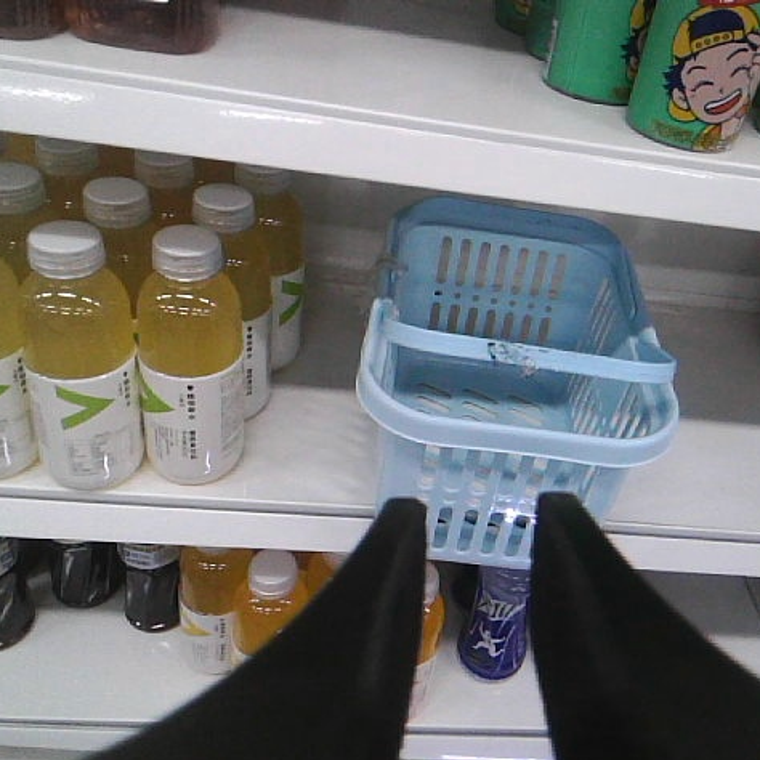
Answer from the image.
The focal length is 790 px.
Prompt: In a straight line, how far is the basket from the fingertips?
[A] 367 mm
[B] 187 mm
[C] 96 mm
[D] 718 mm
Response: A

